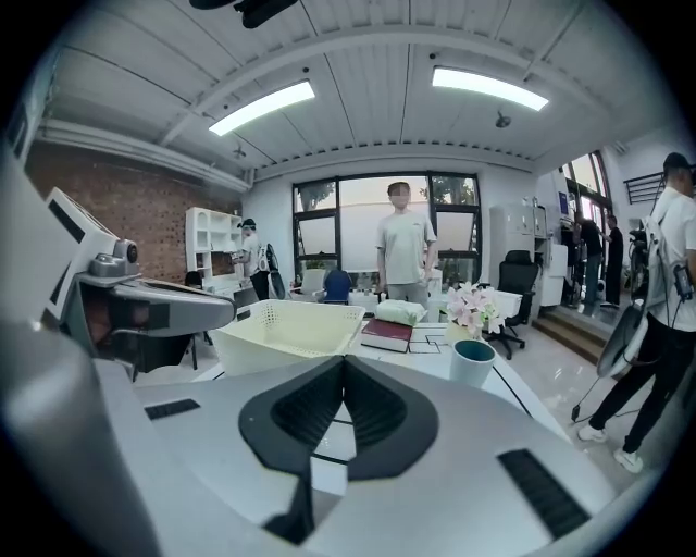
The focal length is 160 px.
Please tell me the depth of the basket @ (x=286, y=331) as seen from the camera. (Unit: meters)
It's about 0.53 metres away.

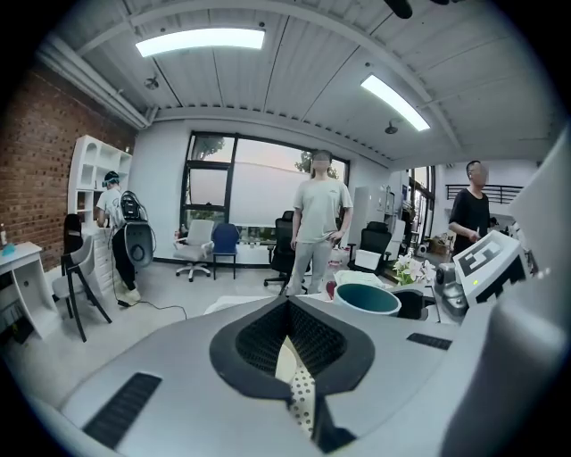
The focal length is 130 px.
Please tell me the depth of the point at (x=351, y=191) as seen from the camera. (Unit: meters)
It's about 2.89 metres away.

